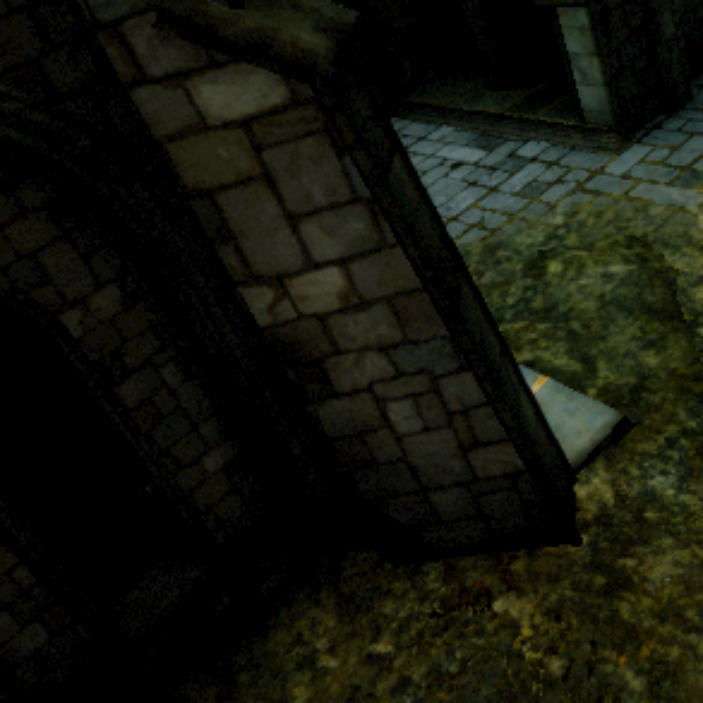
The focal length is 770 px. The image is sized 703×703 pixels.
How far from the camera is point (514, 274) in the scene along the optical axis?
9.72m

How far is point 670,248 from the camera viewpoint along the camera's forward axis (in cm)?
883

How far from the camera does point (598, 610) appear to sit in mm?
5726

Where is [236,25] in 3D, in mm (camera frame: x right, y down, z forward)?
(-588, -1688, 3842)

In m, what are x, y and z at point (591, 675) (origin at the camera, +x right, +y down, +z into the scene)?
(1.63, 2.08, 5.41)

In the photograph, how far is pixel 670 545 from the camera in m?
5.91

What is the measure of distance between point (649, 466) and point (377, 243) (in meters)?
3.46

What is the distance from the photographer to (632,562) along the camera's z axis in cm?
591

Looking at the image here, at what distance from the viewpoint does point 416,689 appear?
19.1 ft

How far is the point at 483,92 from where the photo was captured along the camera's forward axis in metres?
14.1

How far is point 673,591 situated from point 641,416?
1.83 m

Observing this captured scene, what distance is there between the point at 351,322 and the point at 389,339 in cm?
28

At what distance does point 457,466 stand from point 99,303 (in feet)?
8.93

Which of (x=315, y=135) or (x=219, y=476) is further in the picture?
(x=219, y=476)

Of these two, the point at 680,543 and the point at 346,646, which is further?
the point at 346,646

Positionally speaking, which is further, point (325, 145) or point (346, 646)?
point (346, 646)

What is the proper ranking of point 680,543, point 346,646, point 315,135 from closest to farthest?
point 315,135
point 680,543
point 346,646

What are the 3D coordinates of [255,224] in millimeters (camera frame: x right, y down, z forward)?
(-557, -804, 4741)

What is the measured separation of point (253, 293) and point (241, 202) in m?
0.67

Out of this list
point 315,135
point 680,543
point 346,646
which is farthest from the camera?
point 346,646

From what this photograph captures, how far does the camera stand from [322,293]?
16.4 ft

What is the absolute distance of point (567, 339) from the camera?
8.24 meters

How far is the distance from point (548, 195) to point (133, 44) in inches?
312
